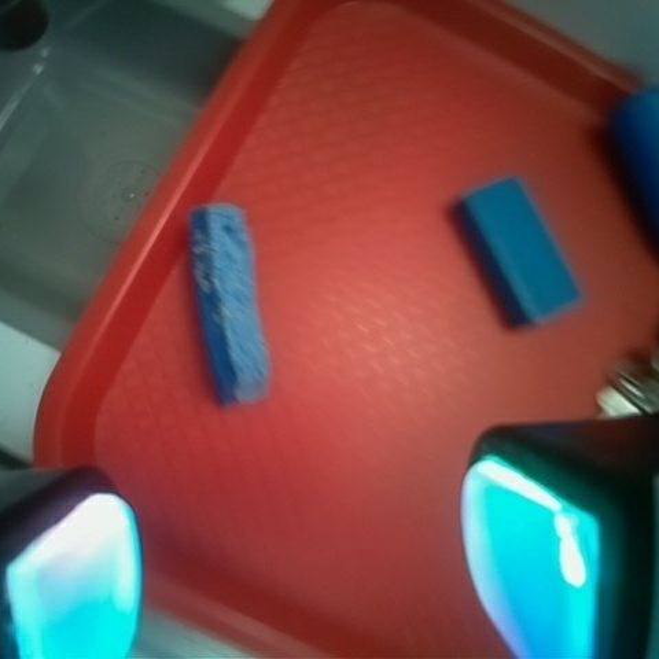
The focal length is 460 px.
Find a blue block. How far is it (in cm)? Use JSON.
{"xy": [508, 234], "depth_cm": 18.8}
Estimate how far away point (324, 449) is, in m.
0.18
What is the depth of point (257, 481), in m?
0.18
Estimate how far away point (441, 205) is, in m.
0.21
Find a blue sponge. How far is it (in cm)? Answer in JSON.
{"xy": [221, 236], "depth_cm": 16.6}
